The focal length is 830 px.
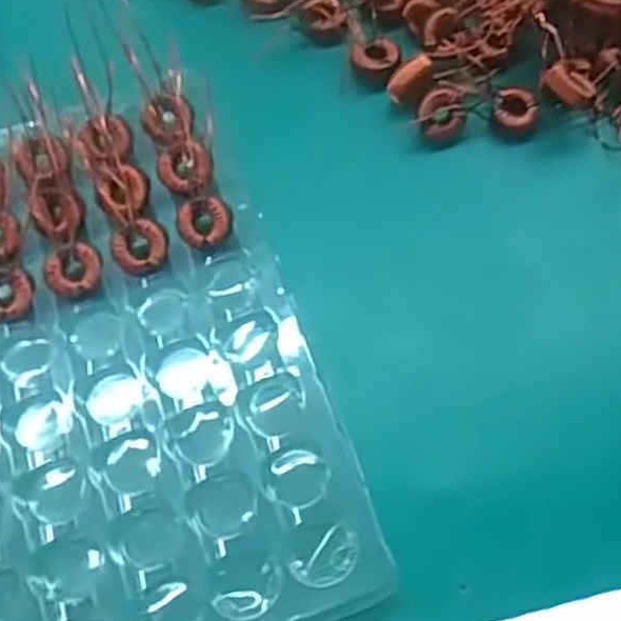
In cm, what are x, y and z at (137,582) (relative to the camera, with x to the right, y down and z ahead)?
(-7.1, 11.3, 35.3)

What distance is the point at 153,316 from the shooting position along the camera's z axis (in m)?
0.413

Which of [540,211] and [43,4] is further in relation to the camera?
[43,4]

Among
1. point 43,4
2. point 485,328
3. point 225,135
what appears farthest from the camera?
point 43,4

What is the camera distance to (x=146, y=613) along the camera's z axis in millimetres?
356

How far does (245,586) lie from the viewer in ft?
1.177

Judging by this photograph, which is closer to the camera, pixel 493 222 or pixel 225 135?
pixel 493 222

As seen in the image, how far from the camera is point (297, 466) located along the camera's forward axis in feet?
1.233

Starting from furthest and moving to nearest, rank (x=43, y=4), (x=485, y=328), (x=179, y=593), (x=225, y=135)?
(x=43, y=4) → (x=225, y=135) → (x=485, y=328) → (x=179, y=593)

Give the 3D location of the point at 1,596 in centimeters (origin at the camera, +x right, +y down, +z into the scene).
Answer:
(-13.0, 12.0, 36.5)

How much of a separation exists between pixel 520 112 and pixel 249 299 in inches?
6.85

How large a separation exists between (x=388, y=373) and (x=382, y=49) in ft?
0.589

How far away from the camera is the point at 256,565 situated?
36.2 centimetres

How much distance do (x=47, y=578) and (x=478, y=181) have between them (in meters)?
0.276

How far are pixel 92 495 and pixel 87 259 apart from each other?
0.379 ft

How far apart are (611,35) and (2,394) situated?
35.6cm

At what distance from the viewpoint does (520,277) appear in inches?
15.93

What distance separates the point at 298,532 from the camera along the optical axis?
1.196ft

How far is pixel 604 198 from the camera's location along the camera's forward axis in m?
0.411

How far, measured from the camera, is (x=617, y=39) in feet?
1.407

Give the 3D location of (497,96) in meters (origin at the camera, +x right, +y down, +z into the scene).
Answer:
(0.099, -0.114, 0.431)

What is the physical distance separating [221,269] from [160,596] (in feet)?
0.499
